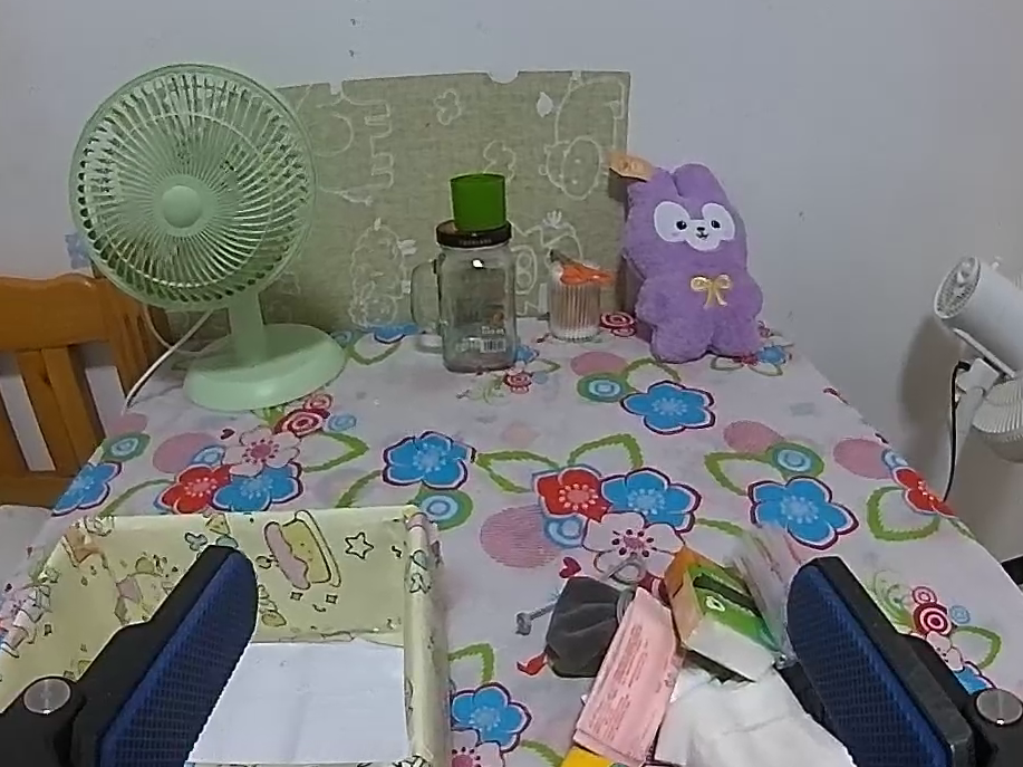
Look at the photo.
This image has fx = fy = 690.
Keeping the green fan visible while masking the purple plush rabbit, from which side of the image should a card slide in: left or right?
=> right
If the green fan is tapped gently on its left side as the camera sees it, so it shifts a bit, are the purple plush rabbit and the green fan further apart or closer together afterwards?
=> closer together
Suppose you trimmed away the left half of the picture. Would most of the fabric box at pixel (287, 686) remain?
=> no
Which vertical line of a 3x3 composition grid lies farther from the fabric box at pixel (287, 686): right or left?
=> right
